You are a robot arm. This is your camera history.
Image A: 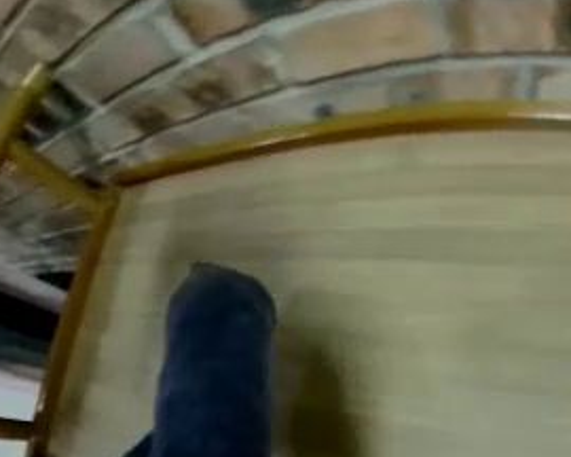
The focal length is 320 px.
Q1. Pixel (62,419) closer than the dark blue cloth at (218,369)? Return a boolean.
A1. false

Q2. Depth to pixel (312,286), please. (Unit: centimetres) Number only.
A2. 18.1

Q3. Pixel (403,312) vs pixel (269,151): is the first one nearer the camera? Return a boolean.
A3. true

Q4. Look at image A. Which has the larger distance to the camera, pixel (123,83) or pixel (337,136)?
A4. pixel (123,83)

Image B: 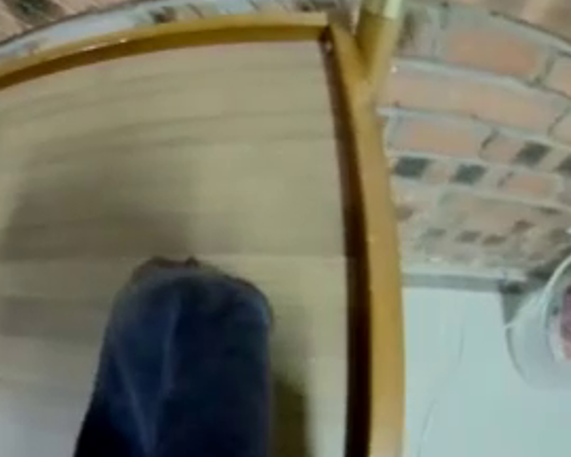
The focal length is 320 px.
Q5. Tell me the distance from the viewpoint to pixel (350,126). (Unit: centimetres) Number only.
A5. 15.0

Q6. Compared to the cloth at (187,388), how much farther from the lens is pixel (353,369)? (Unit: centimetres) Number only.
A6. 3.4

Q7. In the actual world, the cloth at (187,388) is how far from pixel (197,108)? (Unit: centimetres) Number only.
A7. 14.5

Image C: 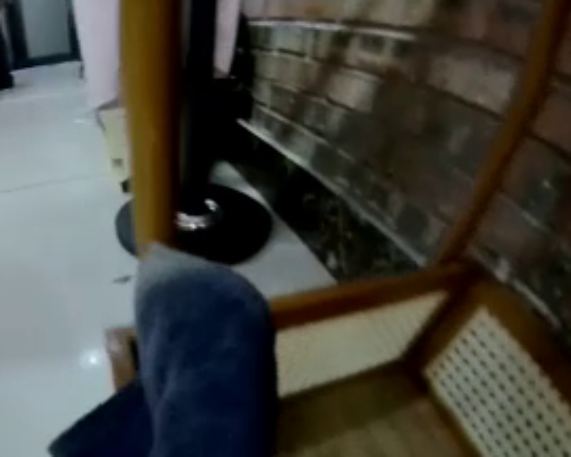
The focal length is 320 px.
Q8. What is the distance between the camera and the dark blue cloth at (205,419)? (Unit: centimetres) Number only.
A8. 7.4

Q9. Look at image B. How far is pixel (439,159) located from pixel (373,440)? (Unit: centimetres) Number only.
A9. 39.8

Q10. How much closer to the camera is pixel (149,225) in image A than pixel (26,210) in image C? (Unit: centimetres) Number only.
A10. 31.3

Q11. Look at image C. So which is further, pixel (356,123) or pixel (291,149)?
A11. pixel (291,149)

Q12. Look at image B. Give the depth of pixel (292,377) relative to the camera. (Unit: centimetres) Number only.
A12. 10.6

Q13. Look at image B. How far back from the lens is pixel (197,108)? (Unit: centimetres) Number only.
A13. 17.0

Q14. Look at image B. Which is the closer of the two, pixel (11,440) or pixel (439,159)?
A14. pixel (11,440)

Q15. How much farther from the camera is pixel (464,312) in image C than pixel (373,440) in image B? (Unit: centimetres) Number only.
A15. 19.1

